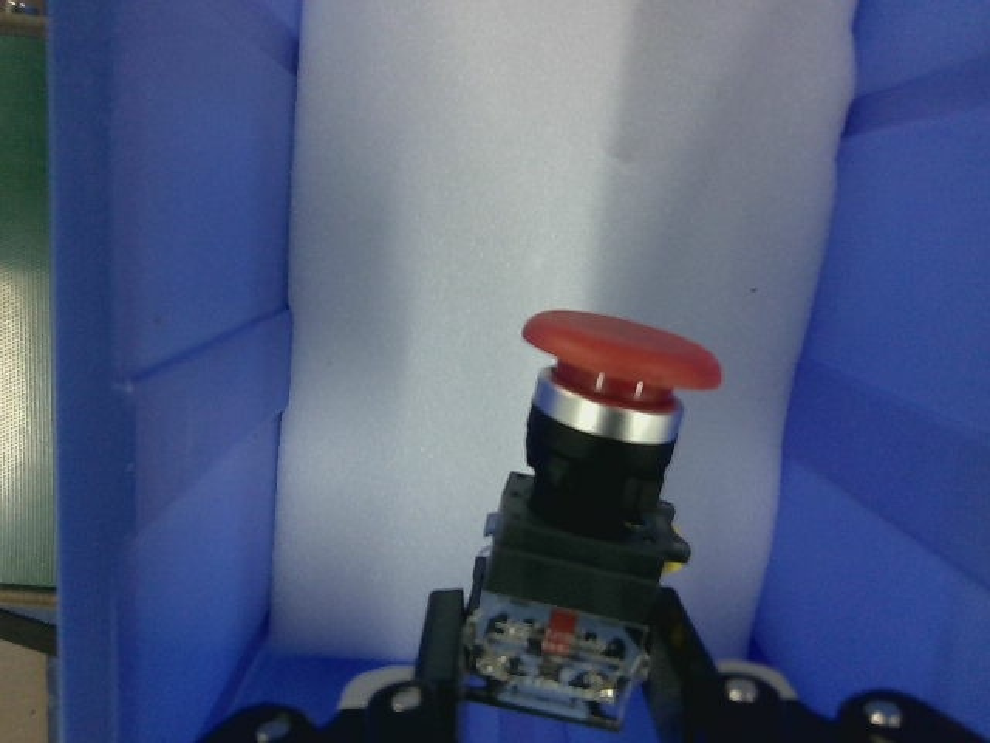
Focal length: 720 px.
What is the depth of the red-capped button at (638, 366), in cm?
14.5
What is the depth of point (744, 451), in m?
0.25
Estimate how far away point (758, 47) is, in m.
0.22
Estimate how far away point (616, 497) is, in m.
0.14
